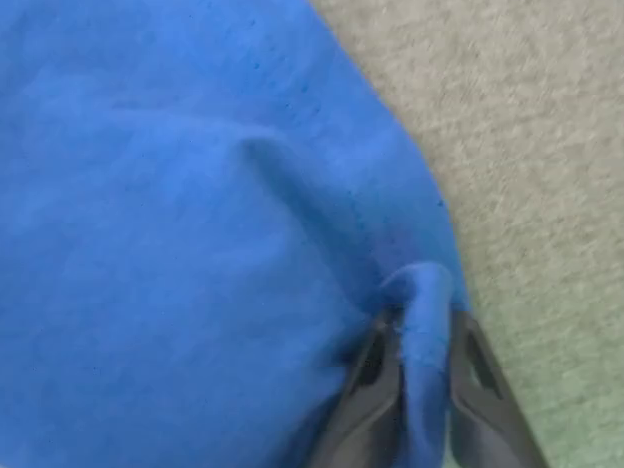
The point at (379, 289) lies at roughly 9.5 centimeters from the camera.
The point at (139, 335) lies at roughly 9.6 centimeters from the camera.
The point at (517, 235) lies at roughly 9.6 centimeters from the camera.
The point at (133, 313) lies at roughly 9.8 centimeters from the camera.
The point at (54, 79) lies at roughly 11.6 centimeters from the camera.
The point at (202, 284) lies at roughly 9.6 centimeters from the camera.
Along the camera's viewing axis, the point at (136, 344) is 9.6 centimeters out.
